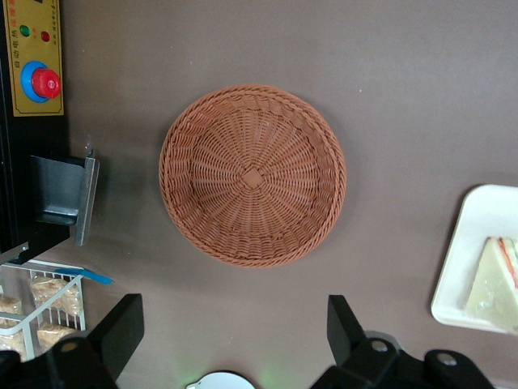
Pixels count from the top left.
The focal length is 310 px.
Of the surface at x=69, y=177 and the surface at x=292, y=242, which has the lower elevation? surface at x=292, y=242
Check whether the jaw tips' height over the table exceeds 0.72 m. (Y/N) N
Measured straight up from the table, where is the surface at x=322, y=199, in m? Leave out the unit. 0.032
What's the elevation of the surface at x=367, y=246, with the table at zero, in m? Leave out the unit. 0.000
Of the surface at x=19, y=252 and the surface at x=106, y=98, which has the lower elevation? surface at x=106, y=98
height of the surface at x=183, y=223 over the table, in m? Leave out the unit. 0.052
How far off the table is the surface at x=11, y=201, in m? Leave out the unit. 0.142
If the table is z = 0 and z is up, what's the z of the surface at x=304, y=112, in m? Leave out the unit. 0.057
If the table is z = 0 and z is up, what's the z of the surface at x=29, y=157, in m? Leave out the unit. 0.101
